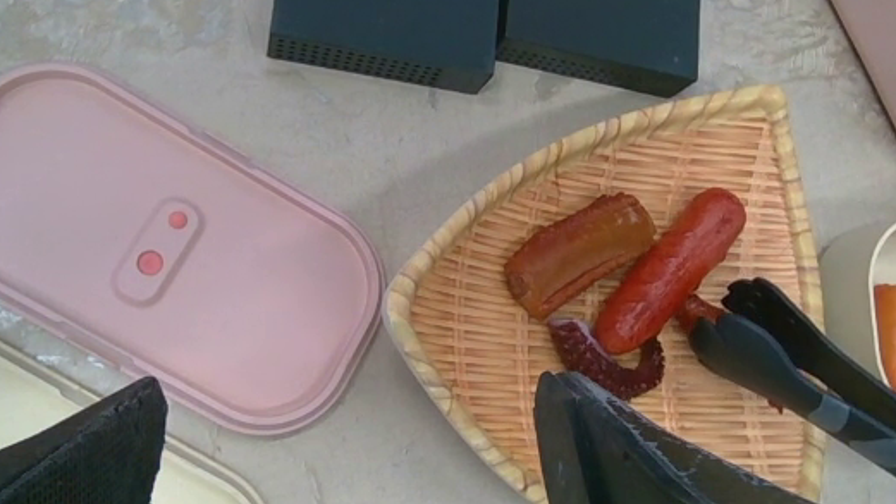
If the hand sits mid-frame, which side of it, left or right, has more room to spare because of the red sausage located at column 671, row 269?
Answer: left
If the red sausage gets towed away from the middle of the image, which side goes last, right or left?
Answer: left
